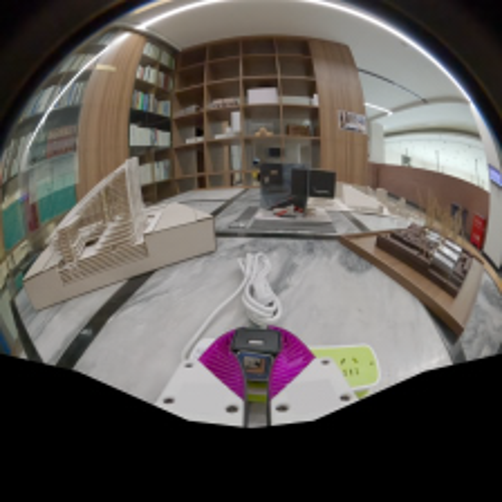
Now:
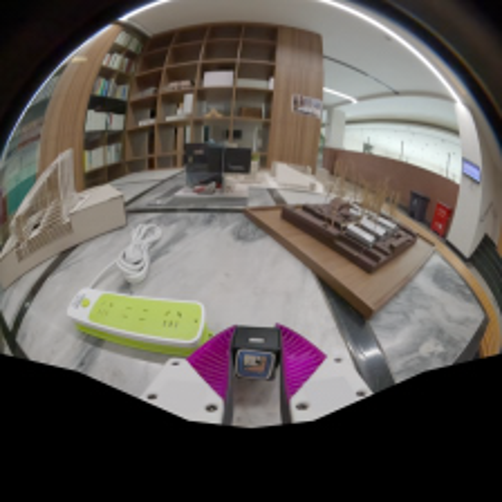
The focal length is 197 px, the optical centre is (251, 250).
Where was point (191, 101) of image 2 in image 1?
[239, 119]
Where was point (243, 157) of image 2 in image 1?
[327, 181]
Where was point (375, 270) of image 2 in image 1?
[457, 294]
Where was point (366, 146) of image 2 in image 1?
[405, 159]
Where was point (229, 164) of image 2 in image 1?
[314, 188]
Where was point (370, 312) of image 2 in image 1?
[461, 331]
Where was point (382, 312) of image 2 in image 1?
[465, 330]
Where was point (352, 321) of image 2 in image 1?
[449, 340]
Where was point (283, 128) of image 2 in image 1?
[333, 146]
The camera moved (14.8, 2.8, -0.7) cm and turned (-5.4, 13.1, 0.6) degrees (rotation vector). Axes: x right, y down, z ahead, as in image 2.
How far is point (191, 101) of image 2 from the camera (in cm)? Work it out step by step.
Match in image 1: (239, 119)
Lens distortion: too large to triangulate
Estimated depth ~ 204.0 cm
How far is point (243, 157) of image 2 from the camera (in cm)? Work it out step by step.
Match in image 1: (327, 181)
Lens distortion: too large to triangulate
Estimated depth ~ 63.4 cm
